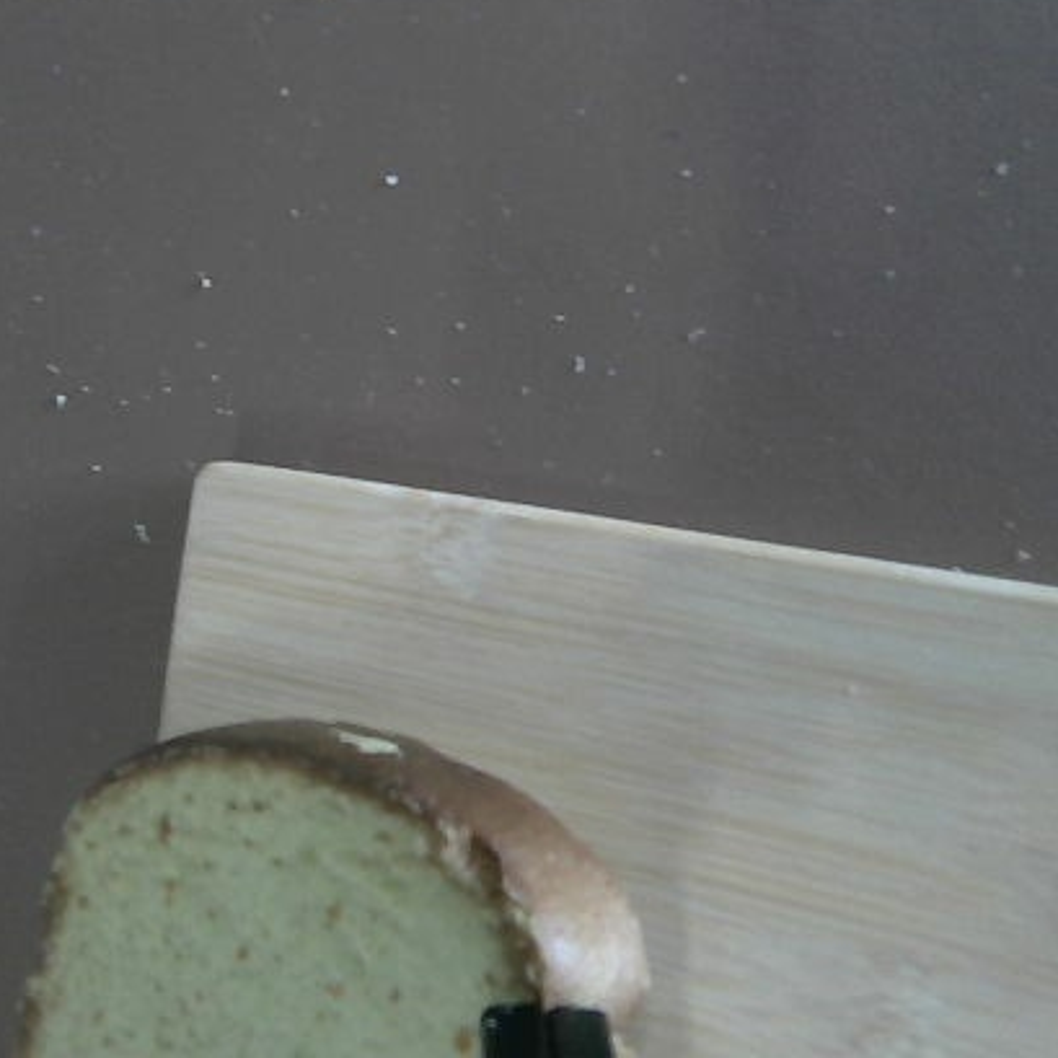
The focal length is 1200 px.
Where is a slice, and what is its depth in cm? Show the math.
Position in the image: (275, 888)
Opposite edges: (50, 889), (616, 889)
Size in pixels = 616 - 50 = 566 px
Real size ≈ 8.1 cm
Depth = focal length · real size / size in pixels = 1200 · 8.1 / 566 = 17.2 cm
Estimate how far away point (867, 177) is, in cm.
19.9
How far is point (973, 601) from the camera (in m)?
0.175
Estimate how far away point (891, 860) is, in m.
0.175
